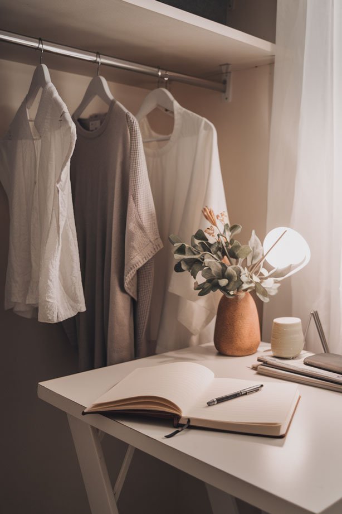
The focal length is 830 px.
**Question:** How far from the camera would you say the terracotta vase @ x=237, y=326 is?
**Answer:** 144.7 cm, roughly.

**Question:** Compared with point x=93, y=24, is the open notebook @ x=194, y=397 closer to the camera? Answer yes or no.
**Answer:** yes

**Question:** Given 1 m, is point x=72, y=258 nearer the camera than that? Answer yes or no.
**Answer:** no

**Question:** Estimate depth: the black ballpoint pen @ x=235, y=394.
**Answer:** The camera is 120.7 cm from the black ballpoint pen @ x=235, y=394.

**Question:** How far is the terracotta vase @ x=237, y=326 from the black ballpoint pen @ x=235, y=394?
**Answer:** That's roughly 25.4 cm.

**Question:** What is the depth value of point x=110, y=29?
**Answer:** Its depth is about 143.2 cm.

